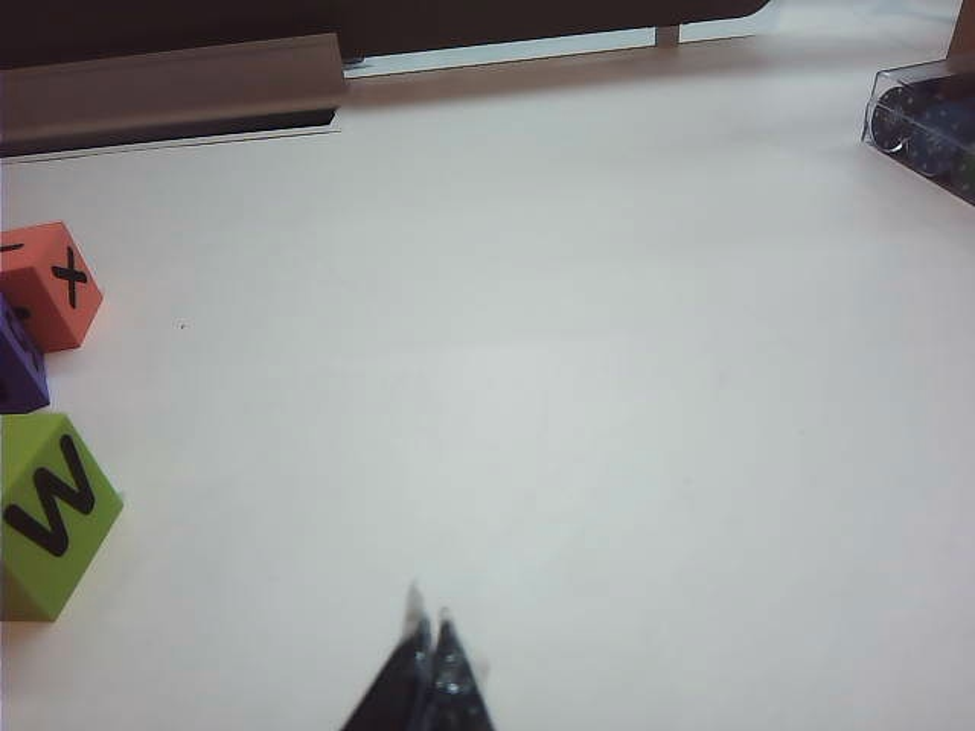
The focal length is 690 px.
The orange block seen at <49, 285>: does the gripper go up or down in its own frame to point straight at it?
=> down
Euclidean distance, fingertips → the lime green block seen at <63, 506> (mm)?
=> 205
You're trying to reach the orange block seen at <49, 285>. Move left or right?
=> left
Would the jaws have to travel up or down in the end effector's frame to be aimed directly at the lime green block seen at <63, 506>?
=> down
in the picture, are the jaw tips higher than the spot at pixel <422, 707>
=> yes
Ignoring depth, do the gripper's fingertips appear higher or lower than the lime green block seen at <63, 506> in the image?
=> lower
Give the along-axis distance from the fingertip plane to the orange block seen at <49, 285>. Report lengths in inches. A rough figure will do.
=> 10
